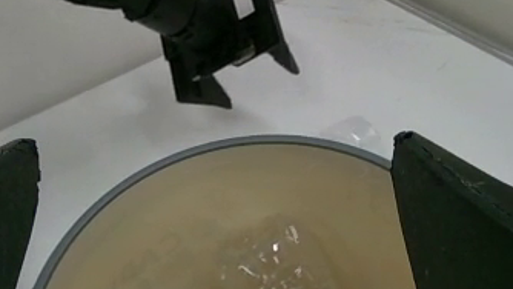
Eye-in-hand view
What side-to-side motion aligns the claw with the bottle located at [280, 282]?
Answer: 1.5 in to the right
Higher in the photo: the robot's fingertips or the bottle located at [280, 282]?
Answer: the robot's fingertips
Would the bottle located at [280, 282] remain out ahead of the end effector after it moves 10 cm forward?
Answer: no
